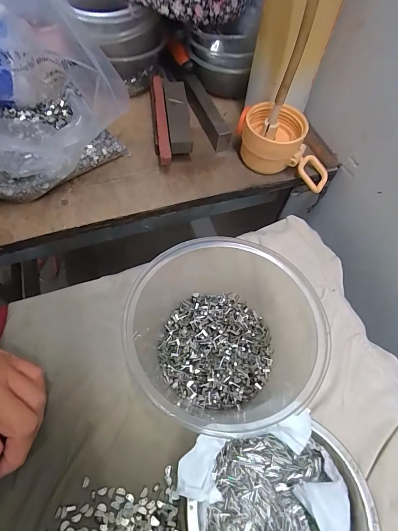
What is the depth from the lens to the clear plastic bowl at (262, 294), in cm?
24.8
